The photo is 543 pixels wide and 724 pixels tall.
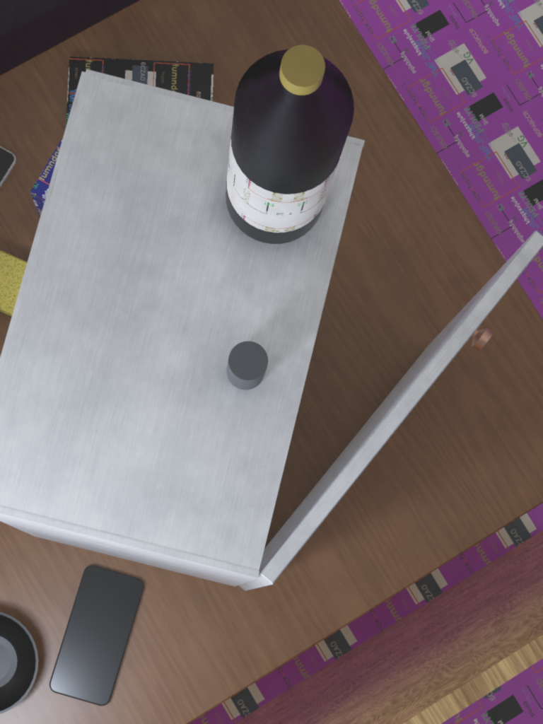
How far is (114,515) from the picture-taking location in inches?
47.57

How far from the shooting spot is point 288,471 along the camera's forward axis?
1.805 metres

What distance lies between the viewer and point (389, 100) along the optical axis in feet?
6.224

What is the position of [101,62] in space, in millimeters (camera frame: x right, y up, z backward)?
(-225, 395, -1870)

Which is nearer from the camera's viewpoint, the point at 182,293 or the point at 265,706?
the point at 182,293

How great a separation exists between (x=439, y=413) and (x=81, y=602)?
1.684ft

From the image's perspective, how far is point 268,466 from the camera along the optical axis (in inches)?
48.15

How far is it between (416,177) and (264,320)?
699mm

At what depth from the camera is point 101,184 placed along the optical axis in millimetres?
1257

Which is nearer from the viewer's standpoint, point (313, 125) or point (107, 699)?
point (313, 125)

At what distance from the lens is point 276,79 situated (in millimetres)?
984

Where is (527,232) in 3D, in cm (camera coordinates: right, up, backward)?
(46.3, 23.5, -256.6)

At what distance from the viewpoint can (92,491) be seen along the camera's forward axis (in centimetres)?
121.1

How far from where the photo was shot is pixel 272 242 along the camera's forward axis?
49.22 inches

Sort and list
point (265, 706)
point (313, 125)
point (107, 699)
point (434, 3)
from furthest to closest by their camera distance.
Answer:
point (434, 3) → point (265, 706) → point (107, 699) → point (313, 125)

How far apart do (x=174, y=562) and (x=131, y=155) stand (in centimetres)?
39.2

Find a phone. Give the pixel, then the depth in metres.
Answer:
(96, 635), 1.748 metres

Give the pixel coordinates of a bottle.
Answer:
(285, 143)

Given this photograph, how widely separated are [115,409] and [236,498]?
12.9cm
